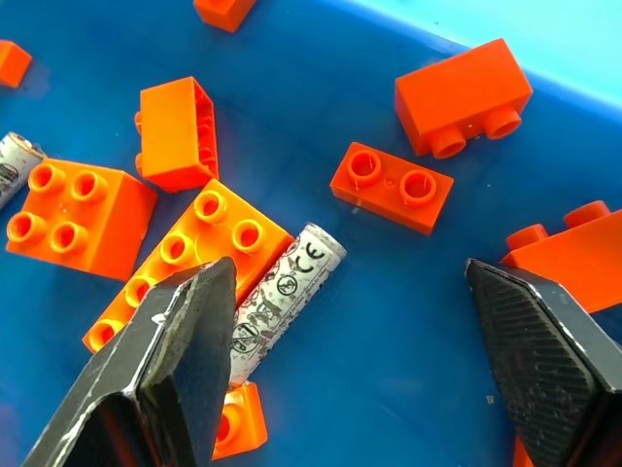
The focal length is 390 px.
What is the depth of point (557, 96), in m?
0.107
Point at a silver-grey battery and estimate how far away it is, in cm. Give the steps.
Pixel: (286, 289)
Edge pixels: (253, 288), (293, 320)
Apparent size = sqrt((293 - 253)^2 + (320 - 288)^2) = 51 px
Actual size ≈ 1.4 cm
Depth = focal length * actual size / apparent size = 390 * 1.4 / 51 = 10.7 cm
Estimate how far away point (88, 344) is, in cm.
10.8
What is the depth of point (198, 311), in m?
0.072
